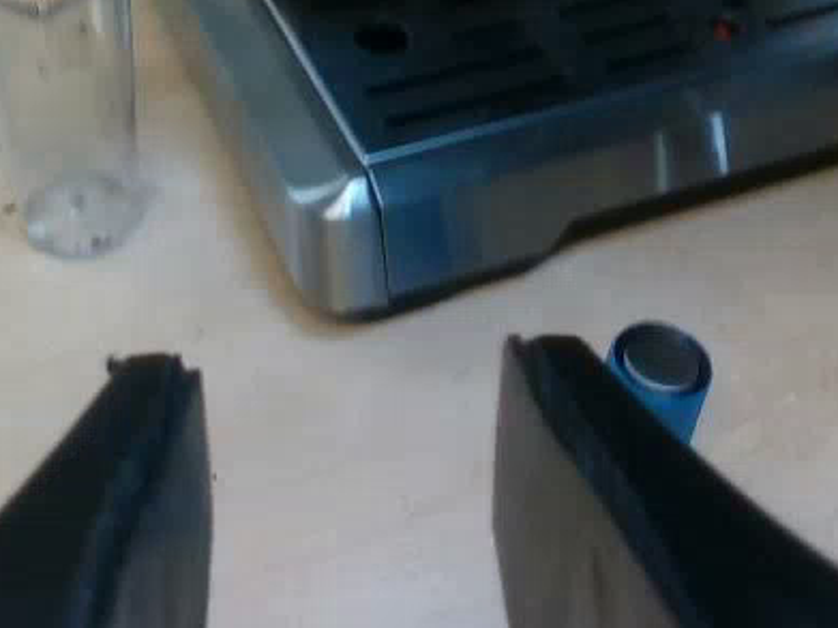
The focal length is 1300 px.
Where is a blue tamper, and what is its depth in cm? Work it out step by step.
Position in the image: (663, 371)
Edges: (625, 327), (701, 403)
Size in the image = √((701 - 625)² + (403 - 327)²) = 107 px
Actual size ≈ 2.6 cm
Depth = focal length × actual size / size in the image = 1300 × 2.6 / 107 = 31.6 cm
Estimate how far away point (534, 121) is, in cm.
40.7
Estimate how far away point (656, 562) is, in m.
0.085
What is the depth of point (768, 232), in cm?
44.9
